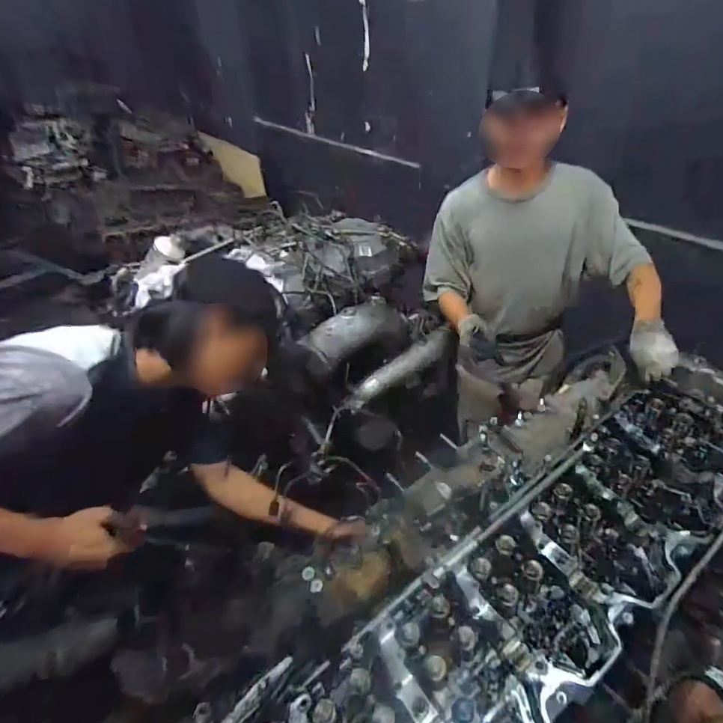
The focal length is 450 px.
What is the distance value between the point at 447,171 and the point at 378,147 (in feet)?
1.655

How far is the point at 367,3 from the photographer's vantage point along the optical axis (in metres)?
2.234

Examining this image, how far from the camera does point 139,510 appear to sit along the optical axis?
81.3cm

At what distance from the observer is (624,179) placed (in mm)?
1103

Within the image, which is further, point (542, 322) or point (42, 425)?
point (542, 322)

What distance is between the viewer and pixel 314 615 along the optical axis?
0.806 m

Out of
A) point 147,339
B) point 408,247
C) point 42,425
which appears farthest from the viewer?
point 408,247

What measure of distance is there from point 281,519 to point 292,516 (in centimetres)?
2.3

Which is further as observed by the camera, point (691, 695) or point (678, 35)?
point (678, 35)

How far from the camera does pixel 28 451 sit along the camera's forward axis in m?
0.622

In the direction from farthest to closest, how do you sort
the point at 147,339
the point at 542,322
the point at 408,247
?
the point at 408,247
the point at 542,322
the point at 147,339

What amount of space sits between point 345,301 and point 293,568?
30.81 inches

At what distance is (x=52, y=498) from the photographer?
2.199 ft

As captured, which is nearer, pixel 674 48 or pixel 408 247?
pixel 674 48

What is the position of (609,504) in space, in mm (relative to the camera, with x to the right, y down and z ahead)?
(458, 263, 790)

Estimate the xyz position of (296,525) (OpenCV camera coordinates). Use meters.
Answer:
(-0.139, 0.358, 0.995)

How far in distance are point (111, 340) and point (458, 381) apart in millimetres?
1019

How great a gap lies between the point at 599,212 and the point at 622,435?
60.1 cm

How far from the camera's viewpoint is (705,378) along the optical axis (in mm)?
931

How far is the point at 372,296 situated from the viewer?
1.570 m

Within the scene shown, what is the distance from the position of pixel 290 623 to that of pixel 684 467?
0.804 metres

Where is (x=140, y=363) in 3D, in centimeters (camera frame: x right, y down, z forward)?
(-36.3, 0.3, 78.5)

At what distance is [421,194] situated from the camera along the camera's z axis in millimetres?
2241
